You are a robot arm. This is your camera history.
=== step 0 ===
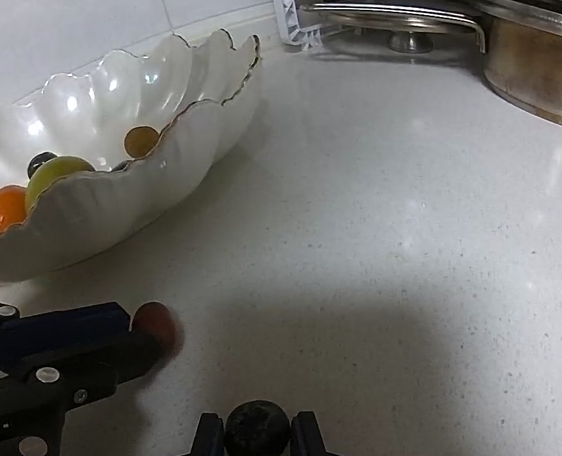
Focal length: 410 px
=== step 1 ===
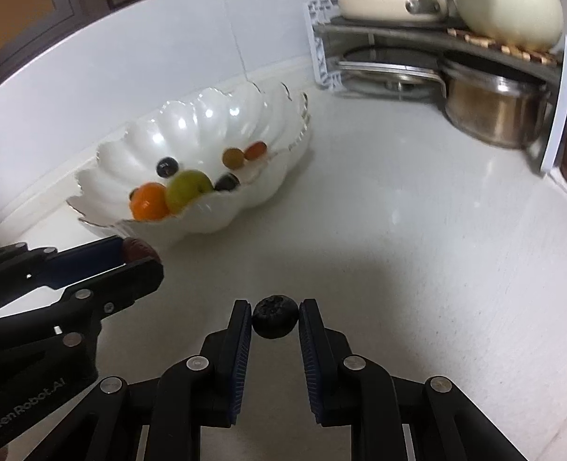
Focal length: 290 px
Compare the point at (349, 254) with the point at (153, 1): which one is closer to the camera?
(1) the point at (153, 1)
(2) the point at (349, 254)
2
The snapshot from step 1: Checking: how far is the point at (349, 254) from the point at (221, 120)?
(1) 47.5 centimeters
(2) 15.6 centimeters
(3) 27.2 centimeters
3
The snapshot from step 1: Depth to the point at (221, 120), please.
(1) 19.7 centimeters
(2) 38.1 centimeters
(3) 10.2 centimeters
2
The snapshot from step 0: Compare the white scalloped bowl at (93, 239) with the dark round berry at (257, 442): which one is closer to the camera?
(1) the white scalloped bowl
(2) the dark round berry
2
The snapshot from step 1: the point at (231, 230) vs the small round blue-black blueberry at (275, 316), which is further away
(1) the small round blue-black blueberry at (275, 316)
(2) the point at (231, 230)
2
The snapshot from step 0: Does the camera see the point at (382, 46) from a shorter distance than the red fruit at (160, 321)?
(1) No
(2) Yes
1
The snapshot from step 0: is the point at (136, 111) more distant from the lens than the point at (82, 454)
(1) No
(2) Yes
2
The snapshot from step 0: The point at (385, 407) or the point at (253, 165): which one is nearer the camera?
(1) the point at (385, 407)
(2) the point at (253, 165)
1
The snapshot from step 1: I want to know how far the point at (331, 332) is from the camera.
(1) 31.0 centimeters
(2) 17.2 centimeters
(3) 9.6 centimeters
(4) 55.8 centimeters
3
